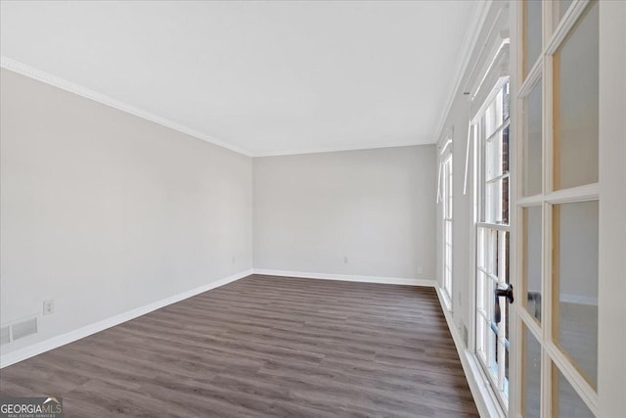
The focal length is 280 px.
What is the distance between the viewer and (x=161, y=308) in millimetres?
3764

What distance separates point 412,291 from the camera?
15.0 feet

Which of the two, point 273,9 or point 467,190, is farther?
point 467,190

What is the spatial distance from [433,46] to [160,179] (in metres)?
3.50

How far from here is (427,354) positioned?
8.25 ft

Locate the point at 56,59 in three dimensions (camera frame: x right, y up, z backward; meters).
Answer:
(-2.13, 1.24, -2.35)

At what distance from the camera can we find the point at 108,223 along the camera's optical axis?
10.3 ft

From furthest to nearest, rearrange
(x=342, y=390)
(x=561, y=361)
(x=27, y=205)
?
(x=27, y=205) > (x=342, y=390) > (x=561, y=361)

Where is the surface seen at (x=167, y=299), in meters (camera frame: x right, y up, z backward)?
(-2.02, -1.25, -3.92)

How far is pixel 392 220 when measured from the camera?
16.6 ft

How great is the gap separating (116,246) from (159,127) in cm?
164

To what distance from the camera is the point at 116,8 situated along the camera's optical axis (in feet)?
5.76

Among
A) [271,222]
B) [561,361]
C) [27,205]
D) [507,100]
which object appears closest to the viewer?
[561,361]

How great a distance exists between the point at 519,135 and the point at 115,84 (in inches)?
133

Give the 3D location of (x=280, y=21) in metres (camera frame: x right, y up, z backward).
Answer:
(-0.22, 1.24, -1.86)

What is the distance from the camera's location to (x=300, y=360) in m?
2.44

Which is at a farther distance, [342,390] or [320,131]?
[320,131]

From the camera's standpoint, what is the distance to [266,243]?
5871mm

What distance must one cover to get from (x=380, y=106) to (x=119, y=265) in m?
3.56

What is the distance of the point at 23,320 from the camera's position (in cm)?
245

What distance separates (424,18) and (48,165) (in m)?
3.40

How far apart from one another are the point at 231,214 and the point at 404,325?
3543 millimetres
